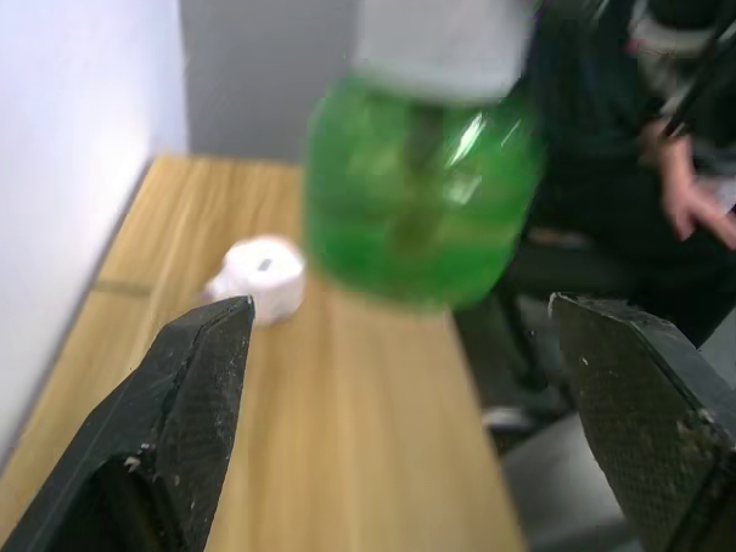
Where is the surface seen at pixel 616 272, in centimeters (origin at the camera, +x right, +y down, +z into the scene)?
(46.2, -0.6, 89.3)

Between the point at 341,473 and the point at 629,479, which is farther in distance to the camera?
the point at 341,473

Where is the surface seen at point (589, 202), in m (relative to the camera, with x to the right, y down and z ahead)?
(0.406, -0.136, 0.880)

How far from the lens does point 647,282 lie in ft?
2.95

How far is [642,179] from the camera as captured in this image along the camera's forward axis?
0.87m

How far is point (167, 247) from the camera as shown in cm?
43.7

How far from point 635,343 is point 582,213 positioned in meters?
0.89

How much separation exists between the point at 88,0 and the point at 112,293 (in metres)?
0.22

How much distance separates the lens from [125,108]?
42.2 centimetres

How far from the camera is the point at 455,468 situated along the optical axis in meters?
0.31

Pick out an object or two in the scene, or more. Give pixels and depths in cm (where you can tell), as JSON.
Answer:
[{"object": "bottle", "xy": [420, 201]}, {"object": "mosquito repellent heater", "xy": [267, 276], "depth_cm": 36.7}]

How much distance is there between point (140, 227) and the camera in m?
0.44

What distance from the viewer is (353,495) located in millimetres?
287

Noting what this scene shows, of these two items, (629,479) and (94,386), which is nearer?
(629,479)

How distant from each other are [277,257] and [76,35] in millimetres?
205

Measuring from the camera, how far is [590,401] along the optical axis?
0.09 metres

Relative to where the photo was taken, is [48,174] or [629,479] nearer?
[629,479]

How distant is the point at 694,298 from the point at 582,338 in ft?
3.24
